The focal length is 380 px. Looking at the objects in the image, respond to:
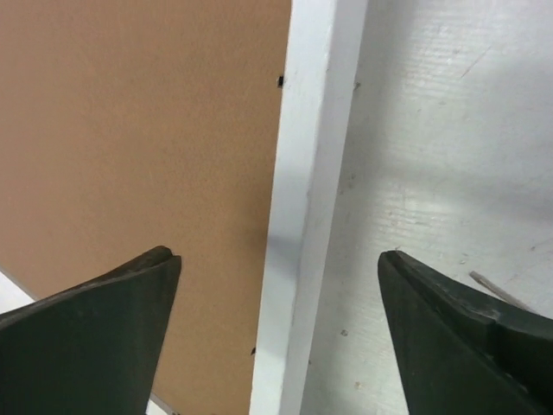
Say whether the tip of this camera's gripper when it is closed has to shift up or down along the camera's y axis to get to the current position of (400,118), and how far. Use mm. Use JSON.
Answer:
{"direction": "up", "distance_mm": 68}

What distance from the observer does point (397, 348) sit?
12.3cm

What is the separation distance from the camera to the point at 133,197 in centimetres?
29.7

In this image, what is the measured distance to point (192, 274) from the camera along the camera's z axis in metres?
0.284

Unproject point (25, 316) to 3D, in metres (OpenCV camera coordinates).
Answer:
(-0.051, 0.022, 0.076)

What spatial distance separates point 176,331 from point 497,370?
0.939 ft

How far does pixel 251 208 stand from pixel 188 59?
0.330 feet

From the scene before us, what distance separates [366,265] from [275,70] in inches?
5.24

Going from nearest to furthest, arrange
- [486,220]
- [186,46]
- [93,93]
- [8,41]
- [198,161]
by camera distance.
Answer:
[486,220]
[186,46]
[198,161]
[93,93]
[8,41]

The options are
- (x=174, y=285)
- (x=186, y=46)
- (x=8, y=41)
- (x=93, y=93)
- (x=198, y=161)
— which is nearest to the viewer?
(x=174, y=285)

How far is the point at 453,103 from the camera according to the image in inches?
7.64

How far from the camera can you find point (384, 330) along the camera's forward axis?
9.85 inches

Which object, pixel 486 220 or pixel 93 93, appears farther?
pixel 93 93

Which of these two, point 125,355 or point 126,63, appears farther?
point 126,63

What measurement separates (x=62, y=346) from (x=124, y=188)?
24.1 cm

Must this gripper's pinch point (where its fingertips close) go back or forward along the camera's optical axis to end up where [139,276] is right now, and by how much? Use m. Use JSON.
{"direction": "back", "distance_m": 0.041}

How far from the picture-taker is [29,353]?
6.2cm

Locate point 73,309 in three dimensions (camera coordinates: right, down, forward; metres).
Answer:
(-0.045, 0.023, 0.084)

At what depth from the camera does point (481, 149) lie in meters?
0.194

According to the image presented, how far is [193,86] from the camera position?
0.777ft

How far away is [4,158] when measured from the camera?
15.04 inches

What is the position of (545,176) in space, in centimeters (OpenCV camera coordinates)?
(13.6, -1.5, 18.4)

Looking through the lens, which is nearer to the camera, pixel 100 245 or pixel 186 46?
pixel 186 46

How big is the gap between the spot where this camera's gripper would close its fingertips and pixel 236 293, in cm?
12.7

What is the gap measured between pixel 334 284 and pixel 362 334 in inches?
1.57

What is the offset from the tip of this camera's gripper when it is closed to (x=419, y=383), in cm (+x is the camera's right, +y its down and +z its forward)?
(4.0, 3.2, -4.5)

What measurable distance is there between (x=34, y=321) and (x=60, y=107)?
0.958 feet
